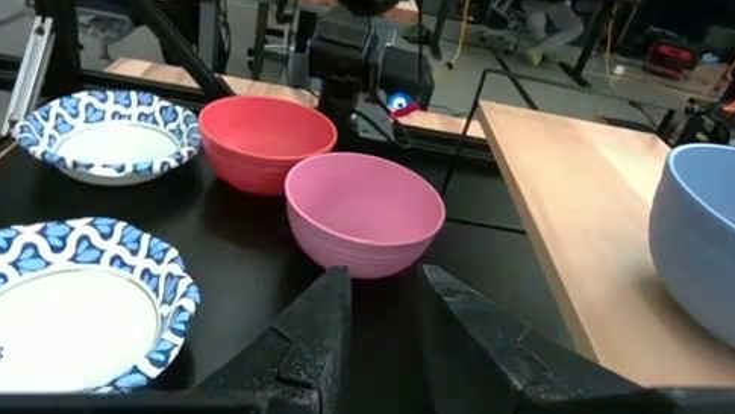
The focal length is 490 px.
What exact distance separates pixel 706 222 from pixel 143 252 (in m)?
0.372

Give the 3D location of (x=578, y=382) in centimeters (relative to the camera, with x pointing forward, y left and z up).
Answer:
(6.1, -2.6, -2.2)

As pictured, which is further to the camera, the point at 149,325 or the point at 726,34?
the point at 726,34

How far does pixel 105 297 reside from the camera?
1.224 feet

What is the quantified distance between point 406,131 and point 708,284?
0.541 meters

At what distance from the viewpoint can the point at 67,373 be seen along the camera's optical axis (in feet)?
1.044

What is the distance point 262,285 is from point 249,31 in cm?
281.5

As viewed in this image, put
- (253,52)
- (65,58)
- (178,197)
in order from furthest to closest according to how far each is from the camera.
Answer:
(253,52) > (65,58) > (178,197)

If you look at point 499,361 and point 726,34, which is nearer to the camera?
point 499,361

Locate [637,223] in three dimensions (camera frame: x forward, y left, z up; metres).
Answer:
(0.346, -0.187, -0.012)

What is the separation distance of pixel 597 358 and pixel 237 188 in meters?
0.425

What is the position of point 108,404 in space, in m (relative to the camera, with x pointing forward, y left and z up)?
(0.033, 0.018, -0.014)

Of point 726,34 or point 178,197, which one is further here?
point 726,34

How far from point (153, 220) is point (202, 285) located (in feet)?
0.349

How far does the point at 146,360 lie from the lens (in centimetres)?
29.6

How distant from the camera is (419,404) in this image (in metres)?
0.364

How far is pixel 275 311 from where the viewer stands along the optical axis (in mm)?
412

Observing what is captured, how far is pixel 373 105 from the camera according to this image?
75.7cm

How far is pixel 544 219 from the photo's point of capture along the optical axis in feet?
1.088

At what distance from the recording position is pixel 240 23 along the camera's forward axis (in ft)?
9.538

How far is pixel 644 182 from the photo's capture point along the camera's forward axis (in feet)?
1.375

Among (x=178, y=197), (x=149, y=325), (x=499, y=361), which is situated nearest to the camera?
(x=499, y=361)

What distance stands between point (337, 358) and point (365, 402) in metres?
0.308
